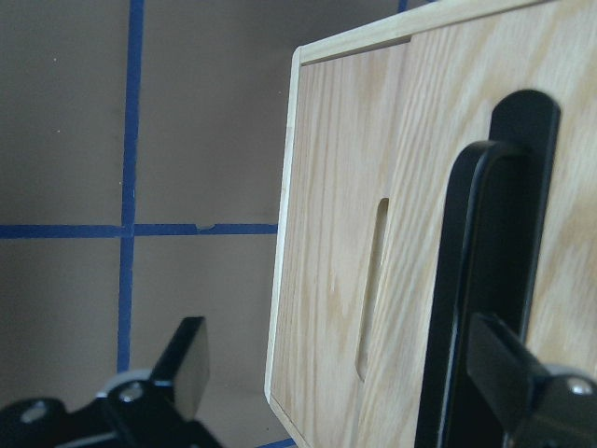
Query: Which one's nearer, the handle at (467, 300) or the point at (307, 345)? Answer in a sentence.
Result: In the comparison between the handle at (467, 300) and the point at (307, 345), the closer to the camera is the handle at (467, 300).
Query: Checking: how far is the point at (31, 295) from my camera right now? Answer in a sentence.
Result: The point at (31, 295) is at a depth of 32.8 centimeters.
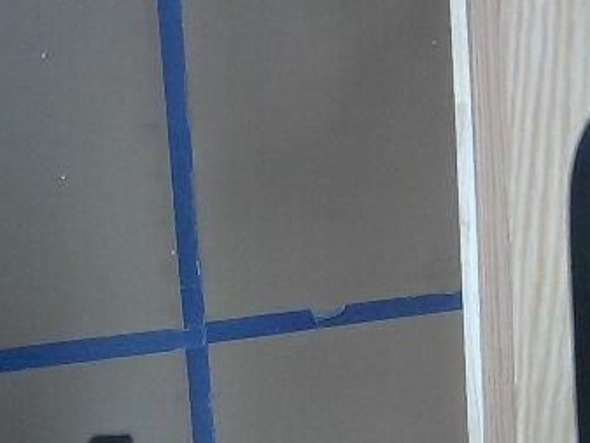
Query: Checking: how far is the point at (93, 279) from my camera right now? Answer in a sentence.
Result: The point at (93, 279) is at a depth of 34.9 centimeters.
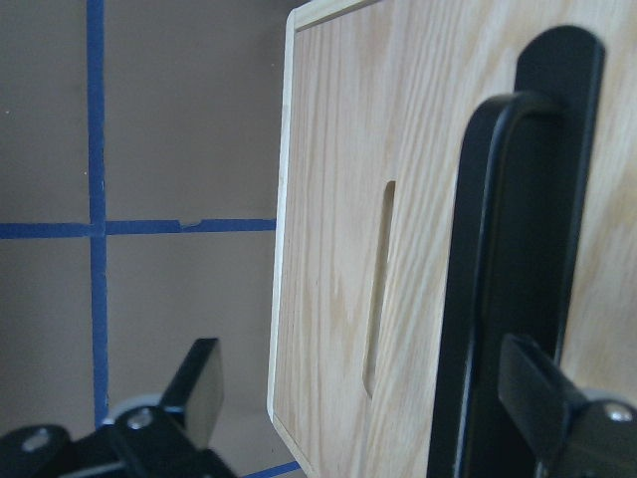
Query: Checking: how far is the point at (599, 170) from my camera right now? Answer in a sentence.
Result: The point at (599, 170) is at a depth of 14.6 centimeters.
